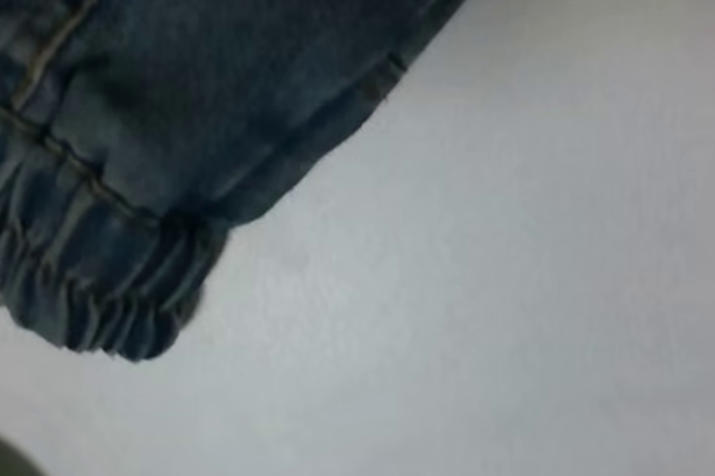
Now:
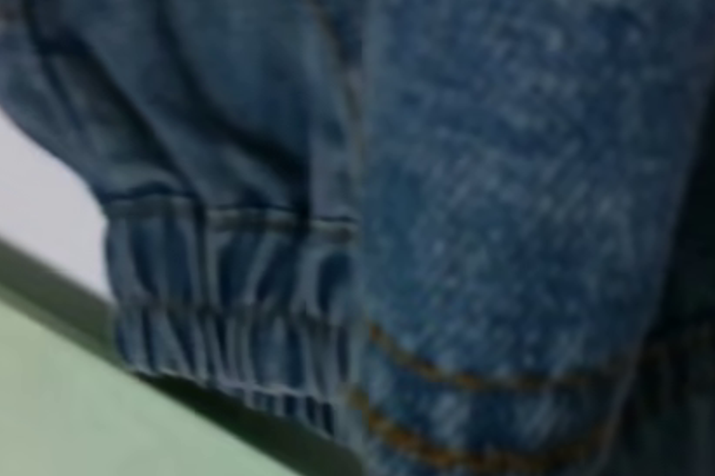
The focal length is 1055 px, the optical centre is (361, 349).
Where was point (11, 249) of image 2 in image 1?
out of view
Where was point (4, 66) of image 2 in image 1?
out of view
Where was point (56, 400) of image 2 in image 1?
out of view
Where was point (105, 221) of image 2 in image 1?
out of view
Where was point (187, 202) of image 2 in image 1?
out of view
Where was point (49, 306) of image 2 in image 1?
out of view
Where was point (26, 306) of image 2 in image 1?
out of view
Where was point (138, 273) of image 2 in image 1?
out of view
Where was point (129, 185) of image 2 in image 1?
out of view
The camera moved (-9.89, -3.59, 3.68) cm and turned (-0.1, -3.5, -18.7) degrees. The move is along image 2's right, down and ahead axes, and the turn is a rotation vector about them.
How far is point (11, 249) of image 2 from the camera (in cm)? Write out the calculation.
In image 1: out of view, so can't triangulate
Depth: about 26.9 cm
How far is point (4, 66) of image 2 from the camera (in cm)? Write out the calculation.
In image 1: out of view, so can't triangulate
Depth: about 24.0 cm
